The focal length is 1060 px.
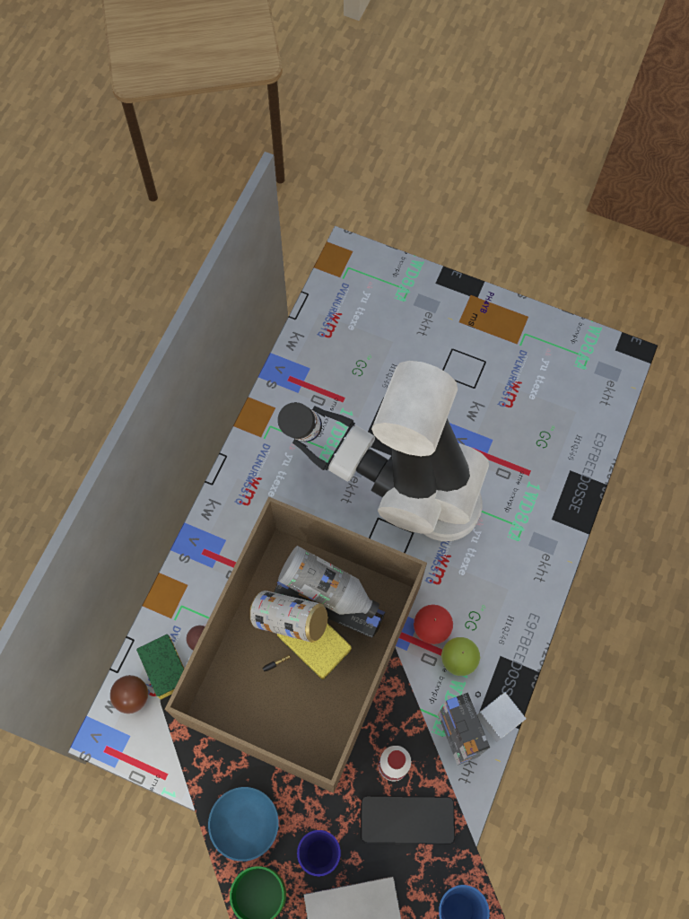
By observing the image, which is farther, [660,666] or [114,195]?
[114,195]

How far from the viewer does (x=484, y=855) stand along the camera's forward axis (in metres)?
2.489

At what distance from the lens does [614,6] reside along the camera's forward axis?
341.3 centimetres

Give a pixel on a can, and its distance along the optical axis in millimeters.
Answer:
(289, 616), 1779 millimeters

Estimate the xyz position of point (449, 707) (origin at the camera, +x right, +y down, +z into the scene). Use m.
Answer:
(0.172, 0.405, 1.737)

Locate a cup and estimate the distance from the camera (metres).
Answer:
[318, 853], 1.809 metres

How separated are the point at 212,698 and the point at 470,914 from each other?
1.873ft

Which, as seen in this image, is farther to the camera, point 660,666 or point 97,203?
point 97,203

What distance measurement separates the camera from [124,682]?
1853 mm

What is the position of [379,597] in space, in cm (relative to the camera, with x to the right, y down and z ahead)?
(6.6, 25.5, 197.1)

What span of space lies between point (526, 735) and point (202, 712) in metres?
1.008

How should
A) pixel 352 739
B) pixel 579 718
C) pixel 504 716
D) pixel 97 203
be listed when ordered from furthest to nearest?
pixel 97 203 → pixel 579 718 → pixel 504 716 → pixel 352 739

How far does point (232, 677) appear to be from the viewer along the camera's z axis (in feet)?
6.287

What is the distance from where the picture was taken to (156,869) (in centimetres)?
247.4

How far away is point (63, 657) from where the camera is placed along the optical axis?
2.093 m

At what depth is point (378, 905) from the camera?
1738mm

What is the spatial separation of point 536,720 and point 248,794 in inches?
39.42

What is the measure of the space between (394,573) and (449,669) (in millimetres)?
197

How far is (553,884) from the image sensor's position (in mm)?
2467
